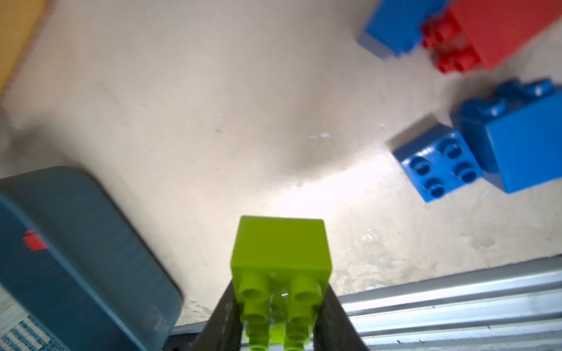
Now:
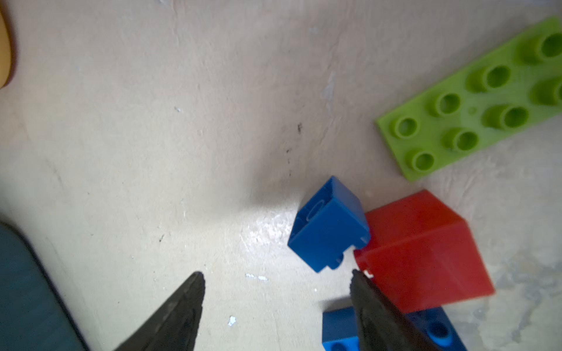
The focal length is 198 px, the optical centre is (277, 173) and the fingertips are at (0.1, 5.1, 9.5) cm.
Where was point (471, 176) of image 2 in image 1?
out of view
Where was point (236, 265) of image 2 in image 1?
[297, 132]
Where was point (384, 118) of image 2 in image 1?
out of view
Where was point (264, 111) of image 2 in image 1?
out of view
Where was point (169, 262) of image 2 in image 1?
[231, 152]
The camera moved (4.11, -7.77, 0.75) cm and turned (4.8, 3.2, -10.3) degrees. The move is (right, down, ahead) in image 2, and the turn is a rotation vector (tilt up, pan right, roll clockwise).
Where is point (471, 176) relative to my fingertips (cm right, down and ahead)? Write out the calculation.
Match in image 1: out of view, so can't triangulate
Estimated depth ≈ 9.6 cm
Right of the camera = (x - centre x) · depth / focal length = (471 - 277) · 9.6 / 198 = 9.4 cm
Down from the camera = (y - centre y) · depth / focal length = (176 - 173) · 9.6 / 198 = 0.1 cm
From the fingertips = (right, down, depth) - fingertips = (9.4, 0.1, 9.6) - (0.1, 5.1, 9.5) = (9.3, -5.0, 0.1) cm
Between the fingers? no
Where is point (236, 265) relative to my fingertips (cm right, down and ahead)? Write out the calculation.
Match in image 1: (297, 132)
Lens distortion: small
With the camera's turn undone = (297, 132) rotated by (-4.8, -3.2, 10.3) degrees = (291, 152)
Disparity in y = 152 - 265 = -113 px
Pixels from centre = 152 - 173 = -21 px
Depth = (focal length · move down - pixels from centre · move ahead) / disparity = (198 · (-7.77) - (-21) · 0.75) / (-113) = (-1538.46 - (-15.75)) / (-113) = -1522.71 / (-113) = 13.5 cm
Right of the camera ≈ -2.8 cm
Down from the camera ≈ 5.8 cm
From the fingertips = (right, down, depth) - fingertips = (-2.8, 5.8, 13.5) - (0.1, 5.1, 9.5) = (-2.9, 0.7, 4.0) cm
Between the fingers? no
